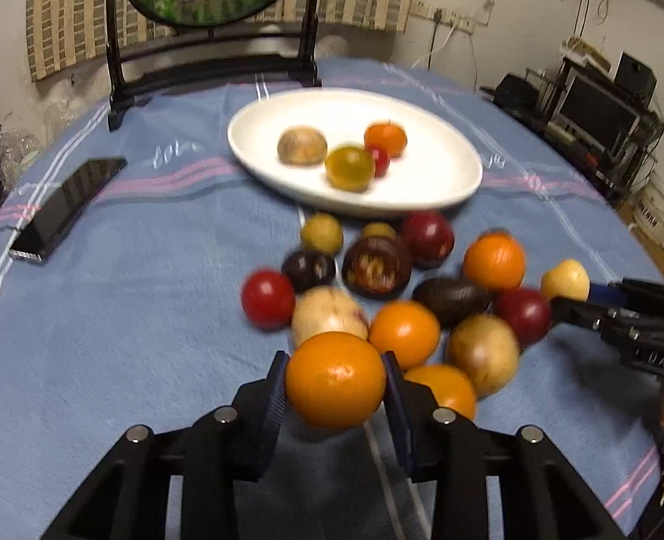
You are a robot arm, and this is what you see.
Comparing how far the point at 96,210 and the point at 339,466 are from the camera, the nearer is the point at 339,466.
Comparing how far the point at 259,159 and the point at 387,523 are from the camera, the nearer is the point at 387,523.
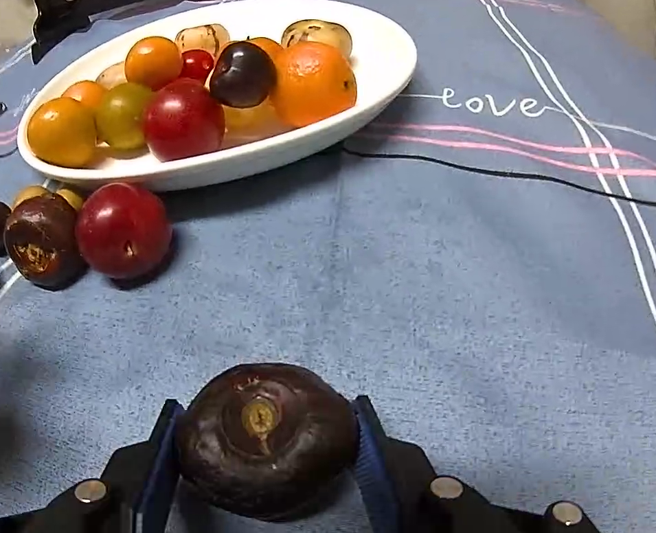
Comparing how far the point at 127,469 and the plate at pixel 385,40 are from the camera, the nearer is the point at 127,469.
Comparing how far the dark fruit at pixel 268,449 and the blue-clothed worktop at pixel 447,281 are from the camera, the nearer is the dark fruit.
